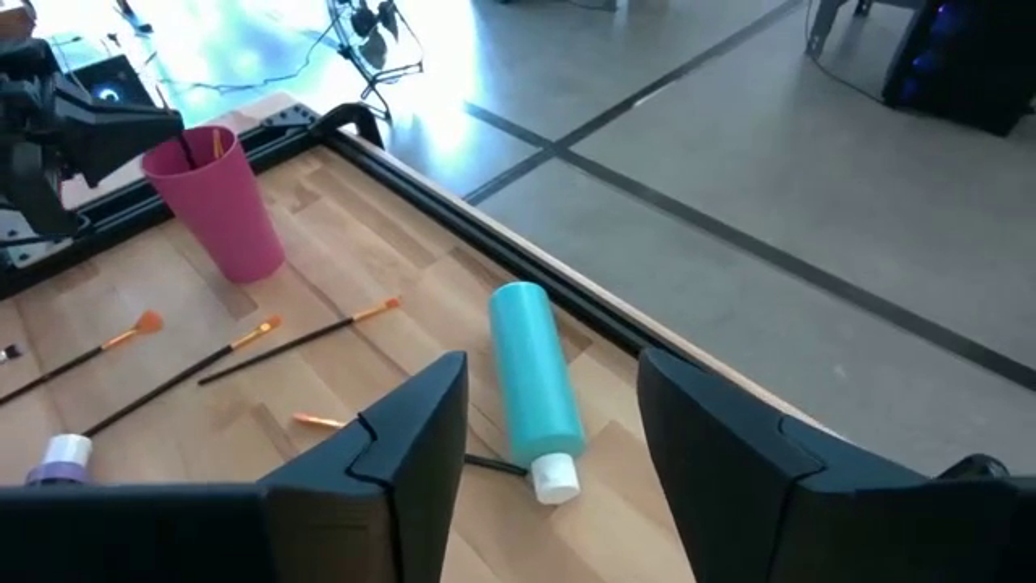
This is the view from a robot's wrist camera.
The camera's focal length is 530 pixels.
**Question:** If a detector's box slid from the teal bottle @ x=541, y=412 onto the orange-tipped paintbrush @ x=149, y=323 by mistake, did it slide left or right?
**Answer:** left

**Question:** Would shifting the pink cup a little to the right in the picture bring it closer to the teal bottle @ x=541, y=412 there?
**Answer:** yes

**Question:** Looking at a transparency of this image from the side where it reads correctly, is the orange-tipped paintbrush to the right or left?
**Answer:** left

